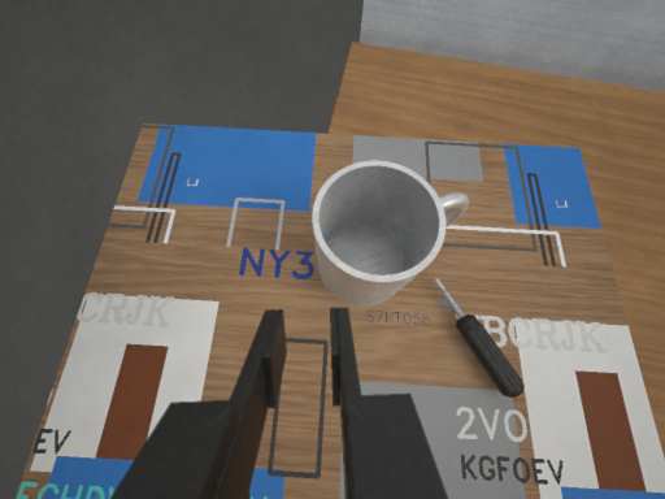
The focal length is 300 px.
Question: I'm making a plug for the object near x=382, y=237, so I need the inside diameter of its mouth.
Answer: approx. 3 in

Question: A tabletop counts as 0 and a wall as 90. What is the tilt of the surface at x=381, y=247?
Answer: approx. 0°

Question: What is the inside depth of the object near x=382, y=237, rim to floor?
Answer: approx. 3 in

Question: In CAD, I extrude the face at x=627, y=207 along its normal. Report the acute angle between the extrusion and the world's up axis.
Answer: approx. 0°

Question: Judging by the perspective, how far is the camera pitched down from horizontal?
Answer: approx. 70°

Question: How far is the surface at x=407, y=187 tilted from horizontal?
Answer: approx. 90°

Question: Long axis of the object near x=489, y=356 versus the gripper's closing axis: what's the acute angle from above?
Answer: approx. 62°

